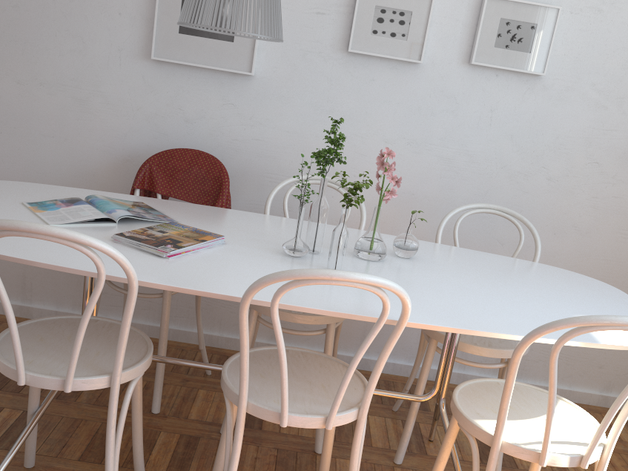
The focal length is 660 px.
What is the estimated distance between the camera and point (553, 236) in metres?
2.95

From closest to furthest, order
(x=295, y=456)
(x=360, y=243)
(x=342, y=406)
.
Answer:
(x=342, y=406)
(x=360, y=243)
(x=295, y=456)

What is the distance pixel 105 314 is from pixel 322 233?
4.96ft

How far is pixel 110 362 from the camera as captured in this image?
168 centimetres

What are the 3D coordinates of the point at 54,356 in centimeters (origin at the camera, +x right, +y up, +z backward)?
(-66, -31, -167)

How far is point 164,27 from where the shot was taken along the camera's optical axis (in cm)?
272

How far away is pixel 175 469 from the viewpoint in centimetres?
213

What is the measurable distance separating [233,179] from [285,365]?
1536 millimetres

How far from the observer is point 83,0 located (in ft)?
8.99

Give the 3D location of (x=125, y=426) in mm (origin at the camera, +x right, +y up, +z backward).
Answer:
(-669, -680, -2319)

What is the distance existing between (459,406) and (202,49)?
1.79 m

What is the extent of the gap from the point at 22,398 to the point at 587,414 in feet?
6.29

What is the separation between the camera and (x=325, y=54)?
2779 millimetres

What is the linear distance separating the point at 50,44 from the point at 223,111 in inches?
30.6

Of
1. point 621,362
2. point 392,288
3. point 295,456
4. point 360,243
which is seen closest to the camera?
point 392,288

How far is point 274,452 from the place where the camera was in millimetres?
2311

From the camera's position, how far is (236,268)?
1753 mm

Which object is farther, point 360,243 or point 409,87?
point 409,87

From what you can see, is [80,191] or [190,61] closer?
[80,191]

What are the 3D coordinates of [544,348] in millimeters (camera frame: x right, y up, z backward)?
(1079, -528, -3075)

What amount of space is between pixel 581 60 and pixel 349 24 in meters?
0.98

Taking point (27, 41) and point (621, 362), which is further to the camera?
point (621, 362)

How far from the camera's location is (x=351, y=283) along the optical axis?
138 centimetres
